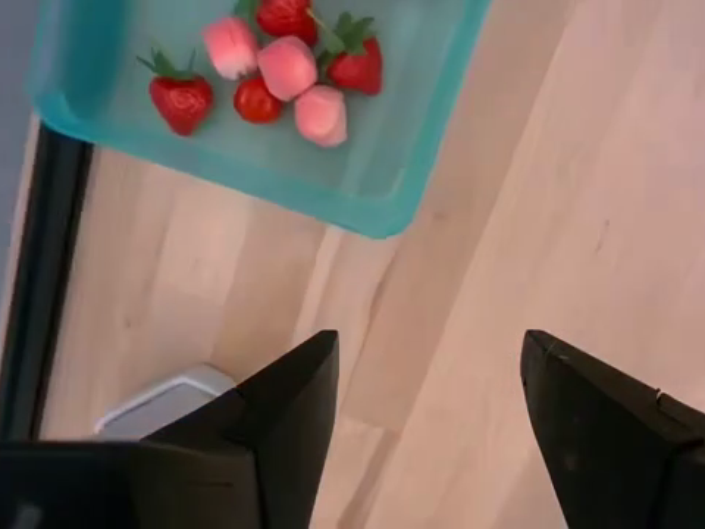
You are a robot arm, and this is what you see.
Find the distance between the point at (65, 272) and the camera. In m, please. 0.301 m
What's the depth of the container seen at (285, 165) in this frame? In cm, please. 28.7 cm
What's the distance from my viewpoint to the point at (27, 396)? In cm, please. 30.9 cm
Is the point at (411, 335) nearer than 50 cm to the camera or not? yes
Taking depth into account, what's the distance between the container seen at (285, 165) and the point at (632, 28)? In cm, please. 21.8 cm
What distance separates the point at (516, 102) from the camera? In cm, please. 27.5 cm
